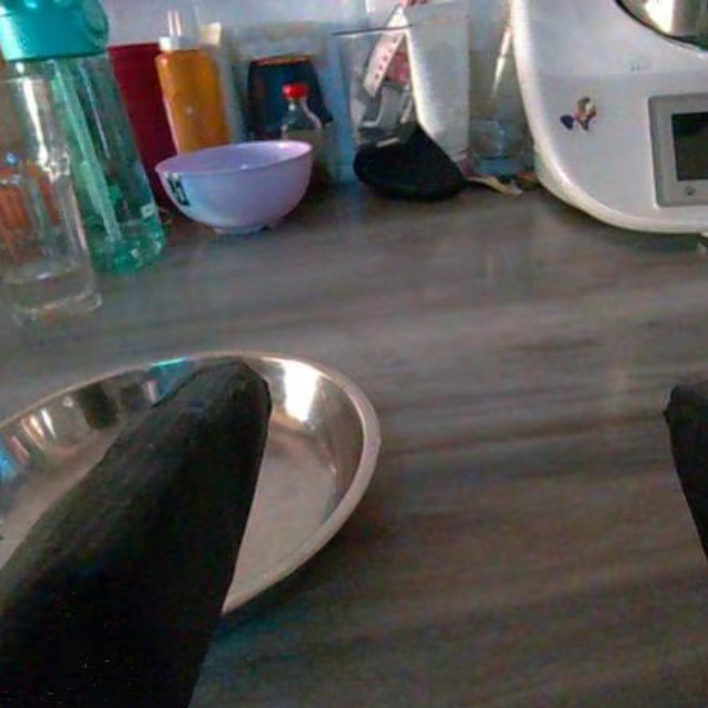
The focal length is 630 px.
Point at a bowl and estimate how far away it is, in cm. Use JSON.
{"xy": [236, 188], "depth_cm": 52.4}
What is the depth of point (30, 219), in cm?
39.3
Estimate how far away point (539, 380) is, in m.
0.301
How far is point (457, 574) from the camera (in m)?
0.202
